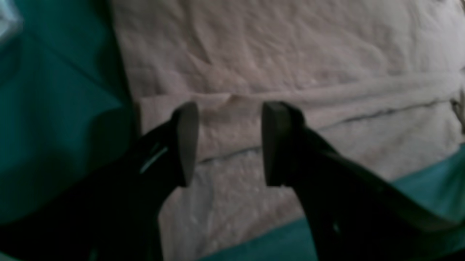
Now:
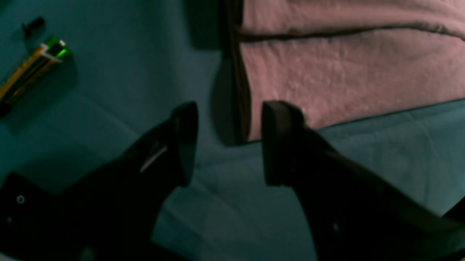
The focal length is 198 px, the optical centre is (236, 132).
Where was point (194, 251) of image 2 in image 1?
out of view
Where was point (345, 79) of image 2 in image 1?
hidden
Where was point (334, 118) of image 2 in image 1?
[267, 225]
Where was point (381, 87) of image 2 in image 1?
hidden
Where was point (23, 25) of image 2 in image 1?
out of view
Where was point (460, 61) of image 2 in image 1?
[404, 138]
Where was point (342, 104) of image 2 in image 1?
[275, 209]
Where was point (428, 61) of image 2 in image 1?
[368, 147]
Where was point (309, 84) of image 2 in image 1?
[235, 198]
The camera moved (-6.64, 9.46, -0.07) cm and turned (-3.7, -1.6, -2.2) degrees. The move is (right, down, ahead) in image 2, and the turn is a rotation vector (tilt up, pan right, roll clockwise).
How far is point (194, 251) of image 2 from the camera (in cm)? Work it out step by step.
Same point in image 1: out of view, so can't triangulate
Estimated depth ~ 17.0 cm
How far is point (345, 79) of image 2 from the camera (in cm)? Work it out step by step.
Same point in image 1: hidden, so can't triangulate
Estimated depth ~ 19.9 cm
